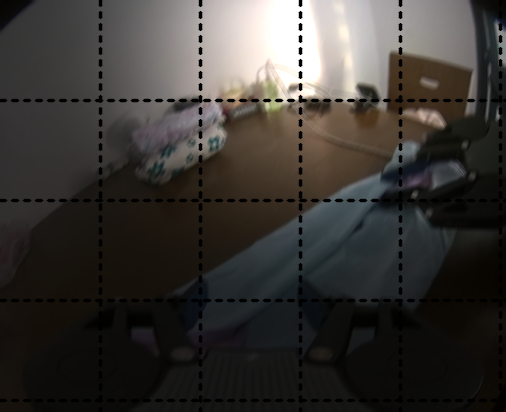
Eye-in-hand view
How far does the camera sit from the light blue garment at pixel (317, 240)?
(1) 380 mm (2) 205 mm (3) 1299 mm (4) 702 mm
2
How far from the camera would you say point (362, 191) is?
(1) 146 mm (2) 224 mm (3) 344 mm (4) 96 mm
2
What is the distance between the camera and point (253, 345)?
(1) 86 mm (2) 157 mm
2
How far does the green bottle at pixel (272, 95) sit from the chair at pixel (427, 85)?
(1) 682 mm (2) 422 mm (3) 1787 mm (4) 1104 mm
1
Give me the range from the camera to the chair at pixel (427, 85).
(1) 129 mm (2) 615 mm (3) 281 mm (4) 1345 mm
2
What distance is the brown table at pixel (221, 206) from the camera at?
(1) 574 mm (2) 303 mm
2
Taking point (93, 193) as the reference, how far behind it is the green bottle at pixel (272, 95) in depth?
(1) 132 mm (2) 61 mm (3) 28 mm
1
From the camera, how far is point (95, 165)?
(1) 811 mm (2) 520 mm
2
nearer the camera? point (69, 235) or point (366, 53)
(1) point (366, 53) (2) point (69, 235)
2
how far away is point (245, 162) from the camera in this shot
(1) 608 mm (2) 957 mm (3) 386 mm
3
